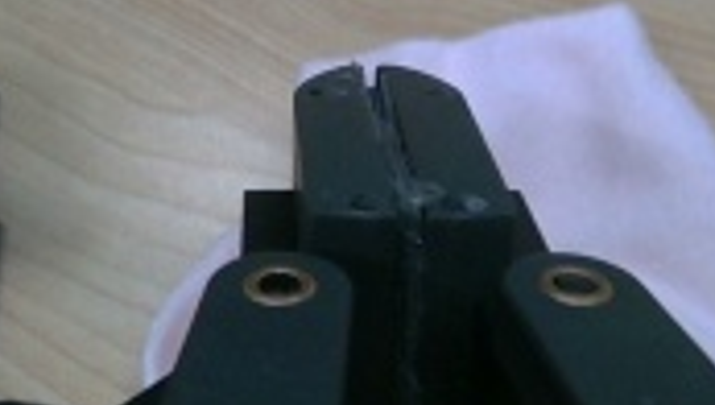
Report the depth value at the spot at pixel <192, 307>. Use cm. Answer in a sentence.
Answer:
The spot at pixel <192, 307> sits 15.5 centimeters from the camera.
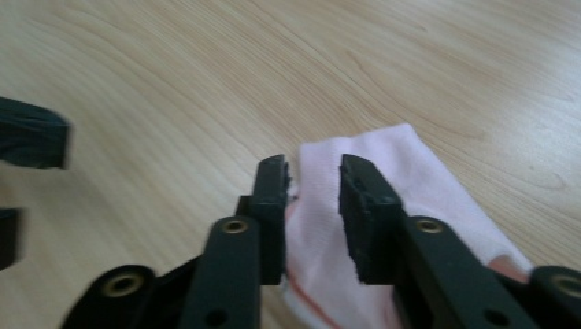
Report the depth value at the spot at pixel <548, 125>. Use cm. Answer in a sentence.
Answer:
The spot at pixel <548, 125> sits 16.6 centimeters from the camera.
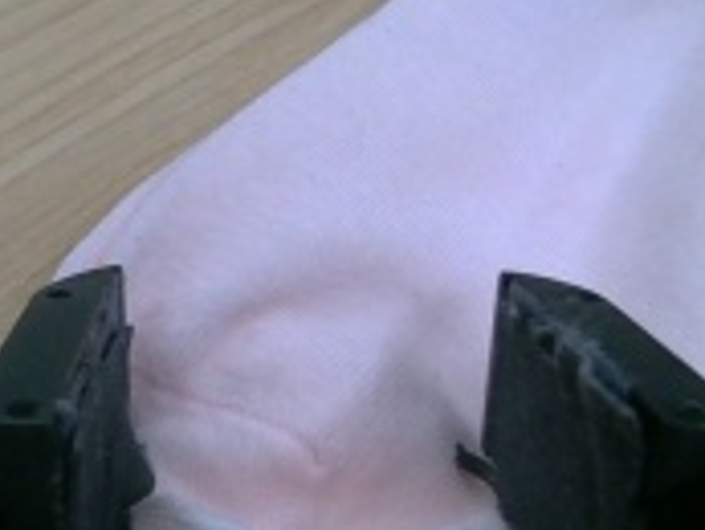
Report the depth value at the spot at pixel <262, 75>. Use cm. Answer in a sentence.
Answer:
The spot at pixel <262, 75> sits 14.8 centimeters from the camera.
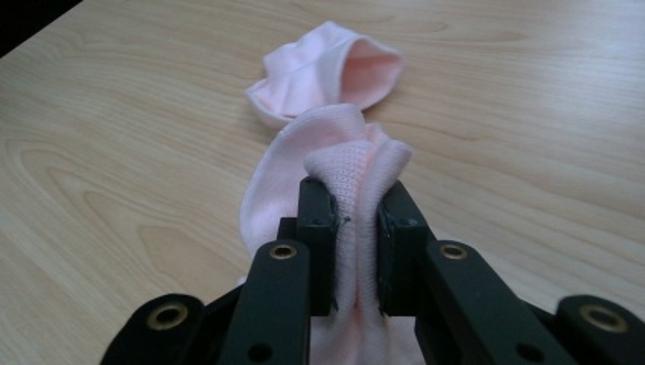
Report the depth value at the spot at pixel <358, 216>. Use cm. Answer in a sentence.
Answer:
The spot at pixel <358, 216> sits 8.4 centimeters from the camera.
